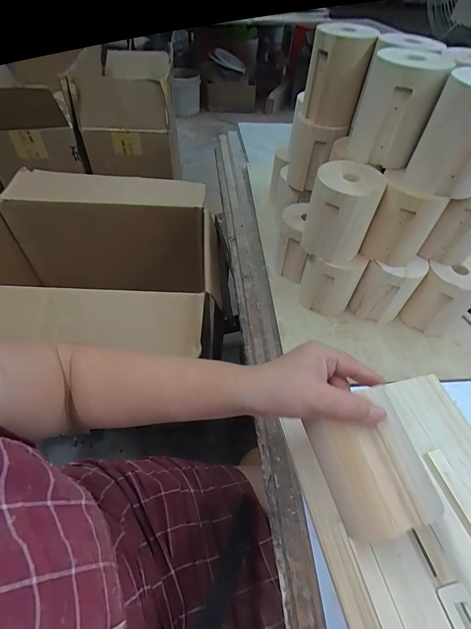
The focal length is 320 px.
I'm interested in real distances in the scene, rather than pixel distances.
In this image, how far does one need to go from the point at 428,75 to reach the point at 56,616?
1.622 feet

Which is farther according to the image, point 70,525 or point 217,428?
point 217,428

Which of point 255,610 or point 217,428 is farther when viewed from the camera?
point 217,428

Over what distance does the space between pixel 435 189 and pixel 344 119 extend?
18.1 centimetres

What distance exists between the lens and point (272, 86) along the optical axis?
2.413 m

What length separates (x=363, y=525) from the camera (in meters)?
0.247

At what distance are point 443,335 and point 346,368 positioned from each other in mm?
293

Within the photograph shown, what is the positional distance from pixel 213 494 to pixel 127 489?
118 millimetres

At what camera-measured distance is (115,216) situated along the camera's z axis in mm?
728

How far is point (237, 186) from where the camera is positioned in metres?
0.740

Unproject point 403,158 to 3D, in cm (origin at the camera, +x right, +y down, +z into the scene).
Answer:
(19.7, -18.2, 37.8)

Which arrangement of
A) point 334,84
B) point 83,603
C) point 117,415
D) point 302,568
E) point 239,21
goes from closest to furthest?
point 83,603 < point 117,415 < point 302,568 < point 334,84 < point 239,21

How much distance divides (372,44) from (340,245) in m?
0.242

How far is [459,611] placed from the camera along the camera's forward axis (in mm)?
199

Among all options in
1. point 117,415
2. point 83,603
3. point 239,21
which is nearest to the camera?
point 83,603

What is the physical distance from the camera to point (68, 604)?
161 millimetres

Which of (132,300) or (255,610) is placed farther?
(132,300)

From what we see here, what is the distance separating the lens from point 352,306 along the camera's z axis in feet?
1.614

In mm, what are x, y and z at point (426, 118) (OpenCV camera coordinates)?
(204, -210, 345)

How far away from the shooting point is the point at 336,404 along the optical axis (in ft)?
0.811

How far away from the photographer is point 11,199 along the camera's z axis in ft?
2.274

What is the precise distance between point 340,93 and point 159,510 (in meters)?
0.580

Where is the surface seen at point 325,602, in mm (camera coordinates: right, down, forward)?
(82, 262, 294)
